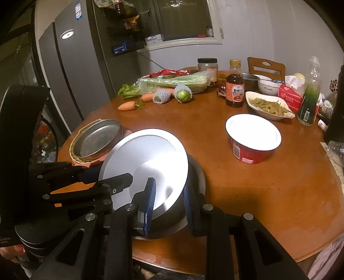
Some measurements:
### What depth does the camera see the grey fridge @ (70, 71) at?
78.8 centimeters.

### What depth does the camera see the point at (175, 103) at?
45.0 centimeters.

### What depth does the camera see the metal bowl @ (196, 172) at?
16.7 centimeters.

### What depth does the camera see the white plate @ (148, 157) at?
17.9 centimeters.

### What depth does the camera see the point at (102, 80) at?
82.3 centimeters.

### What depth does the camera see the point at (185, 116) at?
37.0 centimeters.

